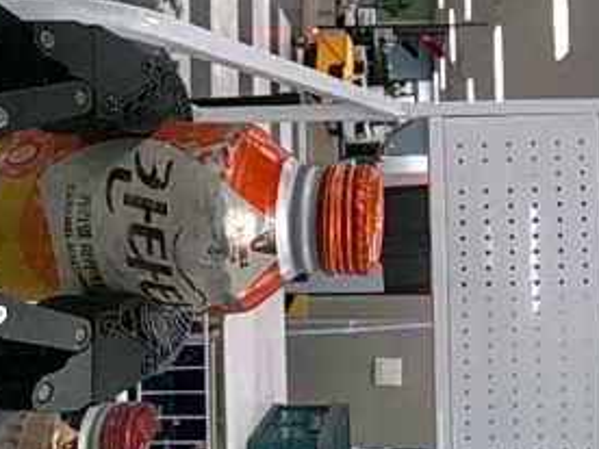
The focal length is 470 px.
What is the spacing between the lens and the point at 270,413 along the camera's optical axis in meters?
1.477

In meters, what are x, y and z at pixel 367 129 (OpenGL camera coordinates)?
(1.130, 1.561, -7.584)

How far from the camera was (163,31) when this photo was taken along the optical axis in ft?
0.940

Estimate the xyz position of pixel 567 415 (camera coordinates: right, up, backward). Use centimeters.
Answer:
(27.3, -19.6, -45.0)

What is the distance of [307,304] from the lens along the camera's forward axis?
217.7cm

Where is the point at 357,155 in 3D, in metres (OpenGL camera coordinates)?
(0.980, 1.165, -7.818)

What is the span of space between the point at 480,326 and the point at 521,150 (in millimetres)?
186

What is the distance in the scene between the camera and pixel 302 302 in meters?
2.144

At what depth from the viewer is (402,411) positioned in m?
2.038

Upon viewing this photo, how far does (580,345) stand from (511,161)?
0.202 meters

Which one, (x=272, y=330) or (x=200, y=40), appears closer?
(x=200, y=40)

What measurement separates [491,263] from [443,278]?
0.051 metres

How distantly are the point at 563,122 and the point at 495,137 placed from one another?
7.1 cm

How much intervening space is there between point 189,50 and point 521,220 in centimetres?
34.9

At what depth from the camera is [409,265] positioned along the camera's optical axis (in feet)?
4.712

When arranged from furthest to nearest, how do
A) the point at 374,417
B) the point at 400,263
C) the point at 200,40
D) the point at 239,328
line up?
the point at 374,417 > the point at 400,263 > the point at 239,328 > the point at 200,40

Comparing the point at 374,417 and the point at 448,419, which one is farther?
the point at 374,417

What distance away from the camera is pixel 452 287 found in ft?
1.541

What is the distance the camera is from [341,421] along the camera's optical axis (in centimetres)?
143.6

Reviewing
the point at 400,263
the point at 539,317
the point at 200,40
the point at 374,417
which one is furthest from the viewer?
the point at 374,417

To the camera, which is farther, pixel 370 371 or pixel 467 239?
pixel 370 371

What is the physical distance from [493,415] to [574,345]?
0.357 feet

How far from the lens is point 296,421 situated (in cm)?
143.5
